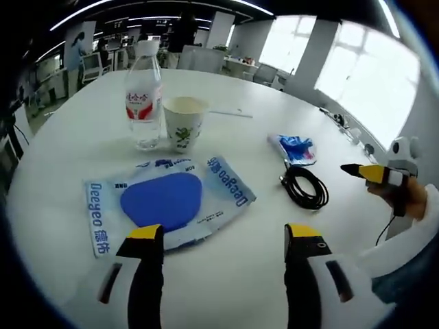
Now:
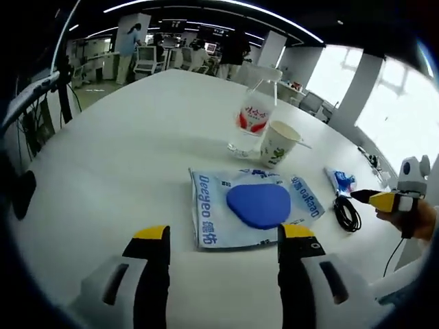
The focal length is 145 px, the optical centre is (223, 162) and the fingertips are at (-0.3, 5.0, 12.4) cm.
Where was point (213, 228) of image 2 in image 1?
[106, 236]
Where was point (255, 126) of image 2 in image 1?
[141, 112]
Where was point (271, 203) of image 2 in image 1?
[176, 197]
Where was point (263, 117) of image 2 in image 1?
[145, 99]
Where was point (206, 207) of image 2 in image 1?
[96, 215]
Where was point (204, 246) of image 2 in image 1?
[98, 255]
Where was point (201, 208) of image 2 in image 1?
[92, 217]
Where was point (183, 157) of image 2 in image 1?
[91, 166]
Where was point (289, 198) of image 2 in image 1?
[200, 187]
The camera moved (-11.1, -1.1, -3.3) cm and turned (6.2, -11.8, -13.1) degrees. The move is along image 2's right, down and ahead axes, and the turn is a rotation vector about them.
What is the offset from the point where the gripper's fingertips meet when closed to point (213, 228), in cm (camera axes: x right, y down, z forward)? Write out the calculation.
In image 1: (106, 236)
Lens distortion: too large to triangulate
Depth ≈ 15.5 cm
Right of the camera ≈ -1.2 cm
Down from the camera ≈ 7.6 cm
From the fingertips = (right, down, depth) − fingertips = (-1.2, 7.6, 15.5) − (-0.3, 5.0, 12.4) = (-0.9, 2.6, 3.1) cm
Is that point where the fingertips would close? no
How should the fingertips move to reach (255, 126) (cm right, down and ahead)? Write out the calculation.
In image 1: (141, 112)
Lens distortion: too large to triangulate
Depth ≈ 22.7 cm
Right of the camera ≈ 5.2 cm
Down from the camera ≈ -5.9 cm
From the fingertips = (right, down, depth) − fingertips = (5.2, -5.9, 22.7) − (-0.3, 5.0, 12.4) = (5.5, -10.9, 10.3) cm
Is that point where the fingertips would close? no
